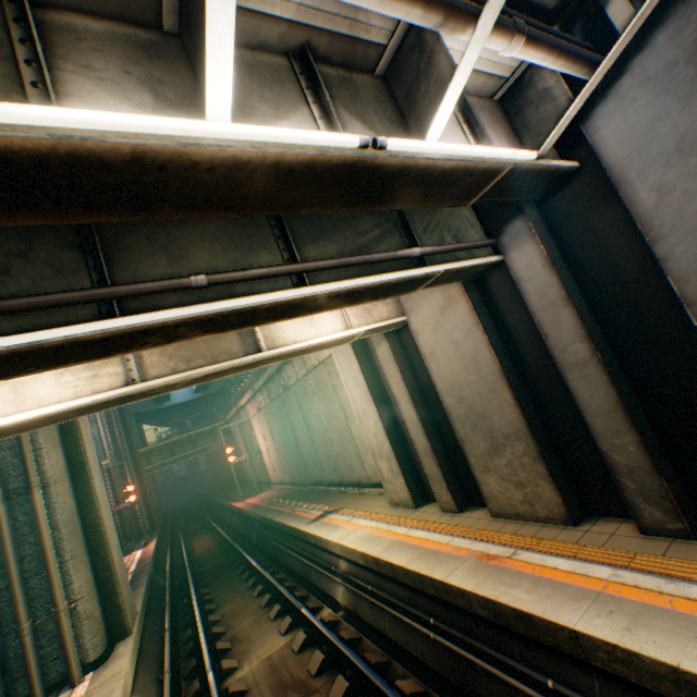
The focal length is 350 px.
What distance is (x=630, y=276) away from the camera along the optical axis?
426 cm

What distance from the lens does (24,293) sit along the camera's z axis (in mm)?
2758

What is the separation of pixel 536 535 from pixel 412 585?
2258 mm

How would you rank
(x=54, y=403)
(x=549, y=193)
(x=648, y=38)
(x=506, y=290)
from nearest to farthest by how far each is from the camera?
(x=648, y=38) < (x=54, y=403) < (x=549, y=193) < (x=506, y=290)

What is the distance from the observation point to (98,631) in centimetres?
716

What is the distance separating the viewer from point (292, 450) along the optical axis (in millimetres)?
18359

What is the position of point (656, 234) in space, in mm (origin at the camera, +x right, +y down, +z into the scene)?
(3262, -1207, 3695)

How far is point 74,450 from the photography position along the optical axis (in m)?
8.44

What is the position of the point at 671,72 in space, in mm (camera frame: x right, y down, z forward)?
(3082, -2635, 3326)

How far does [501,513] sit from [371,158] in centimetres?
639

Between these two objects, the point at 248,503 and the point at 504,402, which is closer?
the point at 504,402

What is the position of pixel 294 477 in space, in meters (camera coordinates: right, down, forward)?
(-2.98, 7.12, 19.23)

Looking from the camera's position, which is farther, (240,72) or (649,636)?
(649,636)

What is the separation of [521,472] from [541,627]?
7.66 feet

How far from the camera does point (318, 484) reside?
16.3 m

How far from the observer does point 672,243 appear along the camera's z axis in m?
3.61

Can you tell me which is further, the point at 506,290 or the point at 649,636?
the point at 506,290

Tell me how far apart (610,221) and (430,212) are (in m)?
2.28

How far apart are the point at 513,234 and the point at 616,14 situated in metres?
2.28

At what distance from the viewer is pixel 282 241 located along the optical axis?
13.0 feet

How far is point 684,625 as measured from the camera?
3.11 metres

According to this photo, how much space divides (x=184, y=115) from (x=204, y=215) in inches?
24.5

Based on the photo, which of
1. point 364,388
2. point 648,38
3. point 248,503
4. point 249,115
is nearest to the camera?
point 249,115
